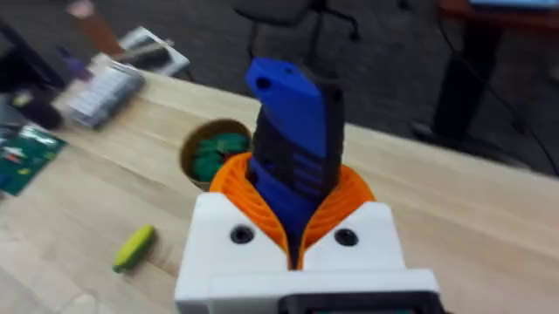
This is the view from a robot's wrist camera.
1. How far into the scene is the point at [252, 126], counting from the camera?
roughly 27.8 inches
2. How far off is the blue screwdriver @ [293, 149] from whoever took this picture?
roughly 6.4 inches
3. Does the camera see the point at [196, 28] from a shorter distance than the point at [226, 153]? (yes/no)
no
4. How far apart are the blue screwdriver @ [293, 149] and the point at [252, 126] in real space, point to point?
roughly 21.6 inches
